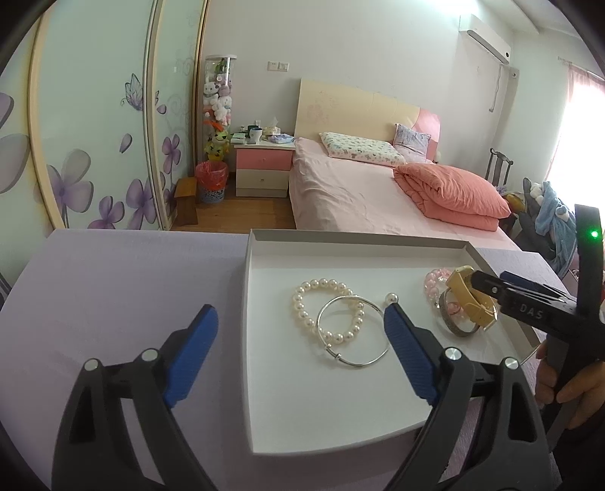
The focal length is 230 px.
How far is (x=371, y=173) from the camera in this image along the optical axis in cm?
146.9

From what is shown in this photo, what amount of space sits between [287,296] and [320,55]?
6.919 feet

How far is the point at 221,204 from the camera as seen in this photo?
172.9 cm

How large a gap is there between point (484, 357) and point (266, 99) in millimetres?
2110

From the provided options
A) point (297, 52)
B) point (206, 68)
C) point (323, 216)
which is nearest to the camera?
point (323, 216)

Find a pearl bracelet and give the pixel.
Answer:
[303, 310]

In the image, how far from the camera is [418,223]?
1059mm

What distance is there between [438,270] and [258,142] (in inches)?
66.81

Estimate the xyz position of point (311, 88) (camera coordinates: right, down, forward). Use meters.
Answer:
(0.081, -1.331, 1.623)

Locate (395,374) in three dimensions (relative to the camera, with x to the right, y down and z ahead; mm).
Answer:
(80, 110, 165)

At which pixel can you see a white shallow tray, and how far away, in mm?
[265, 378], 154 mm

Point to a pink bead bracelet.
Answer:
[431, 281]

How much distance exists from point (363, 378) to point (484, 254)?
1.205ft

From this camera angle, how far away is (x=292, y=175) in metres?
1.674

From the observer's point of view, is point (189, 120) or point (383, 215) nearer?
point (383, 215)

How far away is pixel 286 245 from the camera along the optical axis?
25.6 centimetres

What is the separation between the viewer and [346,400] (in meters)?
0.146

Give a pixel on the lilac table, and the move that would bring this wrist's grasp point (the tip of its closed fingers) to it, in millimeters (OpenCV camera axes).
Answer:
(114,283), offset (-204, 6, 59)

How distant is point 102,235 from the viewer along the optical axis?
24.1 cm

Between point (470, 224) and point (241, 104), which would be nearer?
point (470, 224)

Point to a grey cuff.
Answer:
(459,332)

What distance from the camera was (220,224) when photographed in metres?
1.538

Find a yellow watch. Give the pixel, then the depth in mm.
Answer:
[471,298], 202 mm
